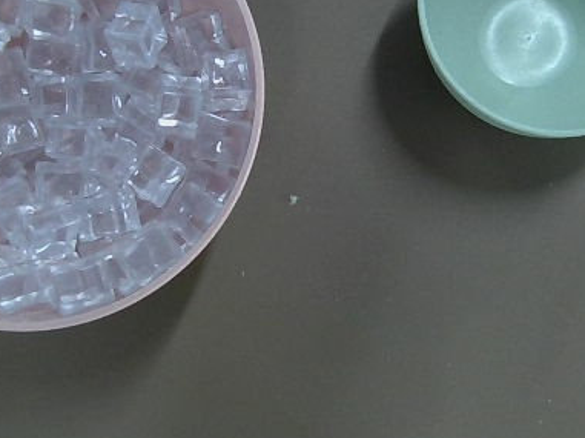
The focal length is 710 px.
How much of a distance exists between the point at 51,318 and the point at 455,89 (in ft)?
0.681

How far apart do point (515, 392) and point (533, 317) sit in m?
0.041

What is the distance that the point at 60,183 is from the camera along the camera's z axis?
0.348m

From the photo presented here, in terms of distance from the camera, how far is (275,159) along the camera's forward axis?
0.394m

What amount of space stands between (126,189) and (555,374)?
0.790ft

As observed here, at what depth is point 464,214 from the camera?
1.261 feet

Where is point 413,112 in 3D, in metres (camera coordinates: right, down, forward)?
(0.067, -0.059, 0.393)

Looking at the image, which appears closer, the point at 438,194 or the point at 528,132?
the point at 528,132

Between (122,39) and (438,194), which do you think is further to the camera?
(438,194)

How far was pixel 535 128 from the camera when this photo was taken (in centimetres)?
33.1

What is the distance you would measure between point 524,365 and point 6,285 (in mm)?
259

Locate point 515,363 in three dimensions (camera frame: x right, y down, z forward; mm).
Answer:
(119, 77, 373)

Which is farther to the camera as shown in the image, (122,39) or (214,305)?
(214,305)

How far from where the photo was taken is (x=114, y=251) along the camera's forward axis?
1.039 ft

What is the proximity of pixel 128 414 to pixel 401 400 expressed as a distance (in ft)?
0.481

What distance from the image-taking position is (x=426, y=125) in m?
0.391

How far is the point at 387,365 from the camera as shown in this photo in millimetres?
377

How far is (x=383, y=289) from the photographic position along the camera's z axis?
0.382 metres

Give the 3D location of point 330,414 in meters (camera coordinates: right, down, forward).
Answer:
(0.020, 0.104, 0.375)

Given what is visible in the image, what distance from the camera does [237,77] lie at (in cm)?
31.8

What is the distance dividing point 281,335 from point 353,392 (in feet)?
0.161
